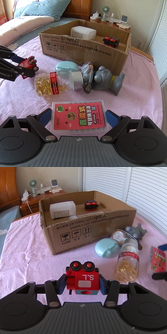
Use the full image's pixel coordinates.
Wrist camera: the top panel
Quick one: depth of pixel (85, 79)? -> It's roughly 18.5 centimeters from the lens.
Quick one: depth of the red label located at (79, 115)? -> It's roughly 12.7 centimeters from the lens.
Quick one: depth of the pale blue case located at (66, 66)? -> It's roughly 22.2 centimeters from the lens.
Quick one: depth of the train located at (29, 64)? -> It's roughly 19.7 centimeters from the lens.
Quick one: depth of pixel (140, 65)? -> It's roughly 30.1 centimeters from the lens.
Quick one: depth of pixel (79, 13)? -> It's roughly 93.0 centimeters from the lens.
